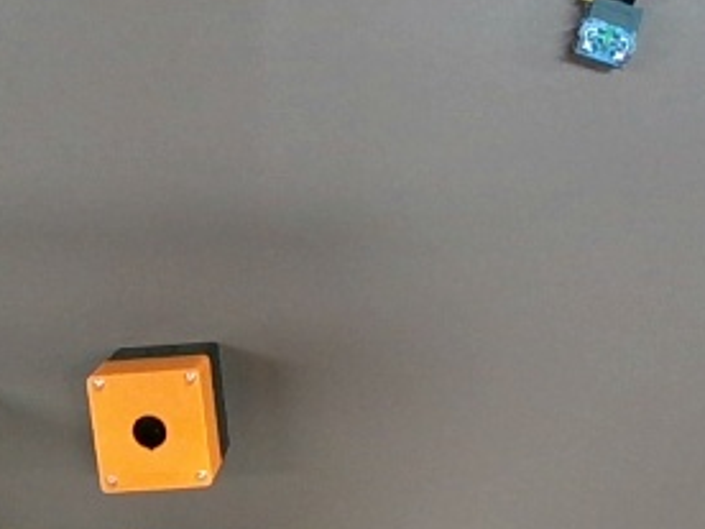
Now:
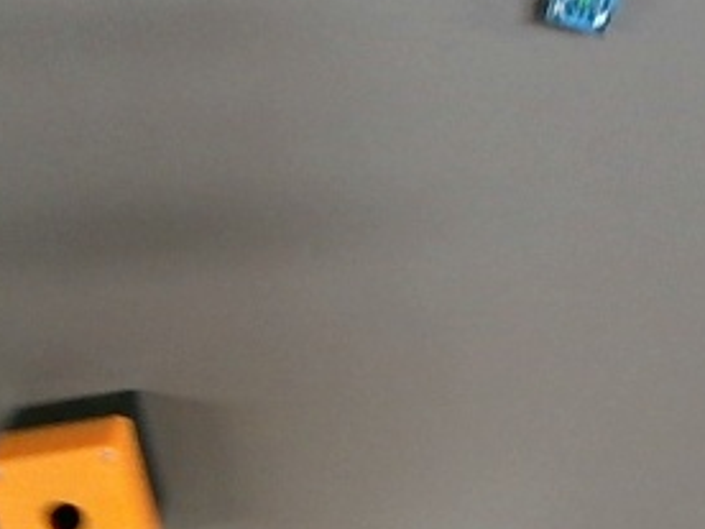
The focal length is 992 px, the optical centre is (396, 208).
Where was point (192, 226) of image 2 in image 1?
[279, 204]
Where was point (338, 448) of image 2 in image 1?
[380, 412]
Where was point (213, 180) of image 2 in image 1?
[300, 167]
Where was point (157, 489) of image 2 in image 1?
[223, 433]
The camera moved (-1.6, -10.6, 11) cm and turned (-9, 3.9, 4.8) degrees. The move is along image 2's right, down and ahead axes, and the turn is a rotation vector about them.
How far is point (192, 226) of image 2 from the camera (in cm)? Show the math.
In image 1: (279, 204)
Lens distortion: small
Without the rotation = (279, 204) rotated by (9, -3.9, -4.8) degrees = (201, 59)
Disparity in y = 59 − 226 = -167 px
Pixels from centre = 59 − 208 = -149 px
Depth = (focal length × move down − pixels from centre × move ahead) ÷ disparity = (992 × (-10.6) − (-149) × 11) ÷ (-167) = (-10515.2 − (-1639)) ÷ (-167) = -8876.2 ÷ (-167) = 53.2 cm
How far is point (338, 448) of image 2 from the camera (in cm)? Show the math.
In image 1: (380, 412)
Lens distortion: small
Without the rotation = (380, 412) rotated by (9, -3.9, -4.8) degrees = (324, 257)
Disparity in y = 257 − 448 = -191 px
Pixels from centre = 257 − 208 = 49 px
Depth = (focal length × move down − pixels from centre × move ahead) ÷ disparity = (992 × (-10.6) − 49 × 11) ÷ (-191) = (-10515.2 − 539) ÷ (-191) = -11054.2 ÷ (-191) = 57.9 cm
